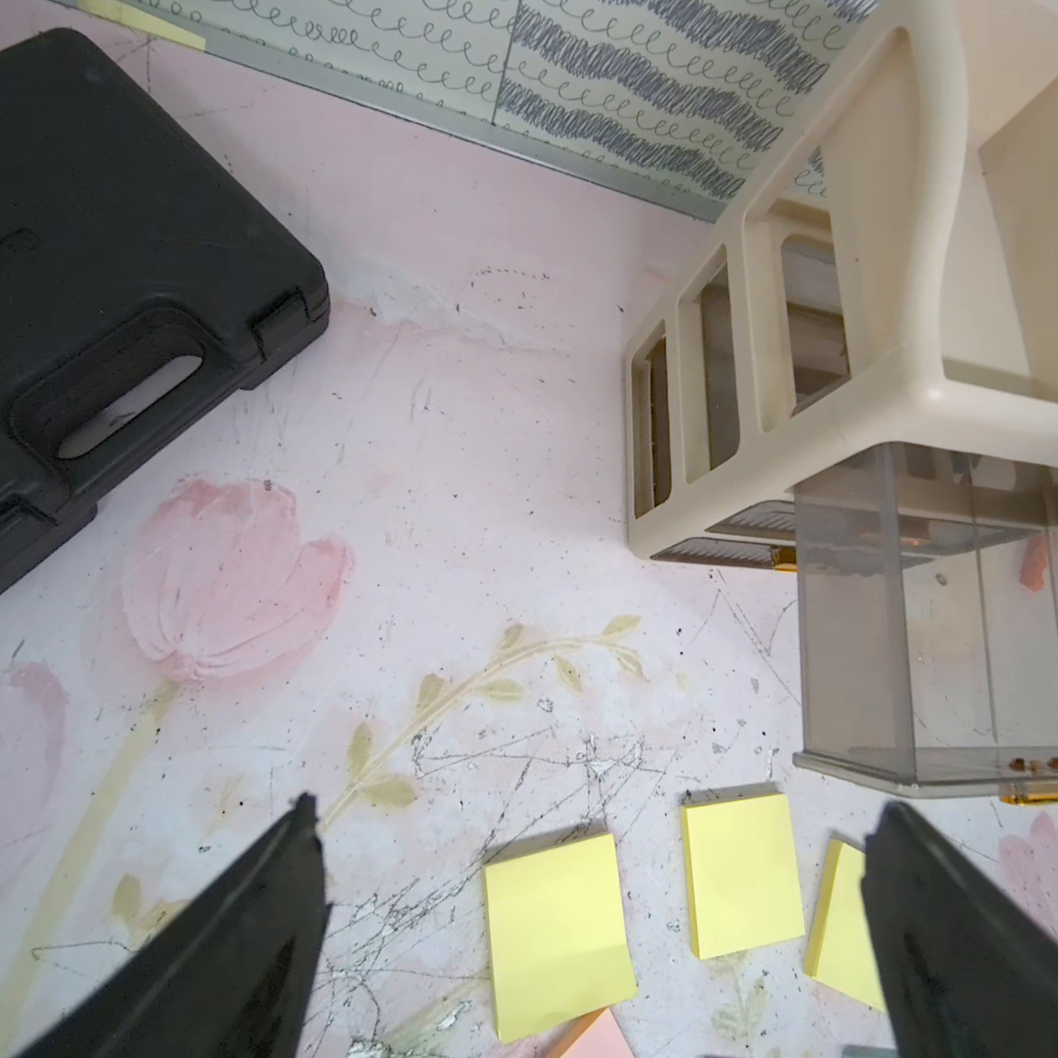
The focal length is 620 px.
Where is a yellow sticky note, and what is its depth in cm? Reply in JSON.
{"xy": [557, 934], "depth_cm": 34.1}
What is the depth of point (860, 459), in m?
0.242
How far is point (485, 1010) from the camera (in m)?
0.328
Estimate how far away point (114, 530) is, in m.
0.329
